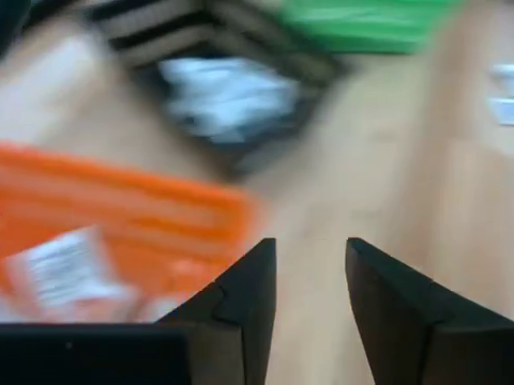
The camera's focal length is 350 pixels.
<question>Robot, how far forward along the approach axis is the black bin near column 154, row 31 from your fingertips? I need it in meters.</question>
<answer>0.195 meters.</answer>
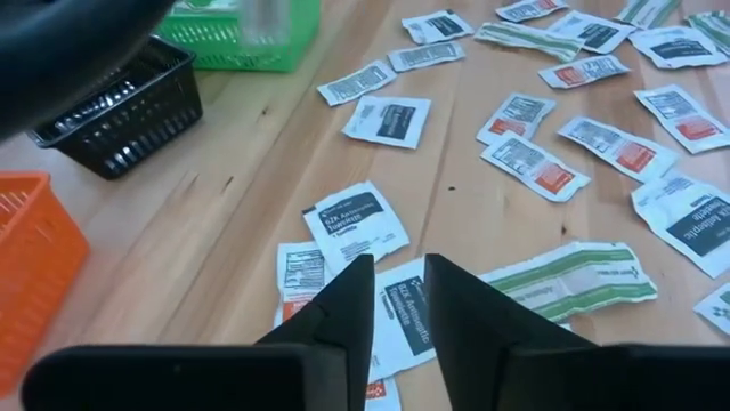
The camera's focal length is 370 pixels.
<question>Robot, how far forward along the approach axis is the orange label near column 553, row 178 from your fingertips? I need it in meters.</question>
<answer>0.125 meters.</answer>
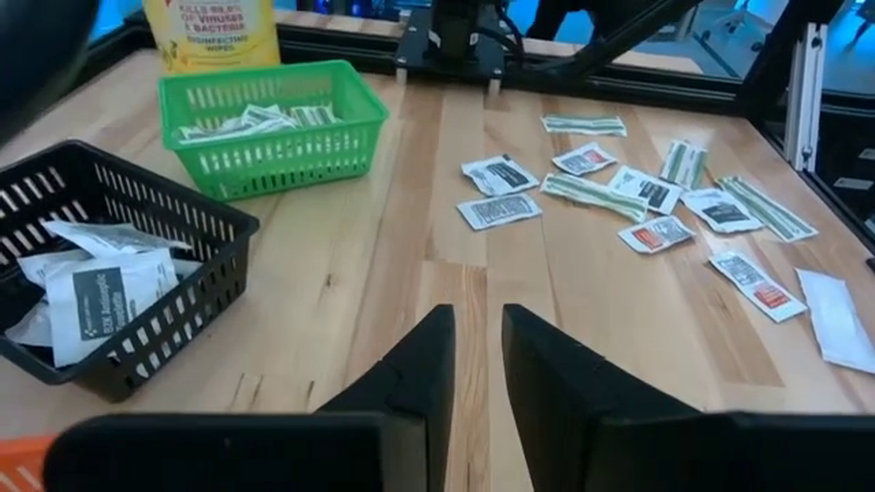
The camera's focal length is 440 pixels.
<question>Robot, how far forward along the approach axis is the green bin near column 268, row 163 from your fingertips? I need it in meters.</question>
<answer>0.226 meters.</answer>
